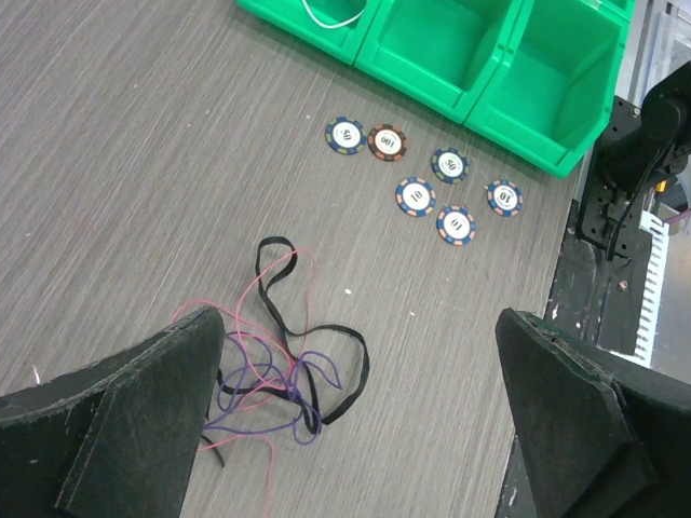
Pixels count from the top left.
Roughly how far is point <180, 203> from point <251, 36> in the actual scene? Answer in millimeters. Leave out the unit.
187
What distance is there between point <188, 207> and point <199, 332>? Answer in millimeters. Leave out the unit.
300
If I'm looking through this camera, how far away is point <129, 141>? Answer in millimeters. Leave out the unit.
410
